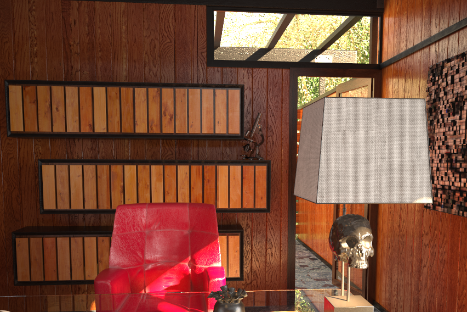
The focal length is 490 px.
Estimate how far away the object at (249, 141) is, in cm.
365.0
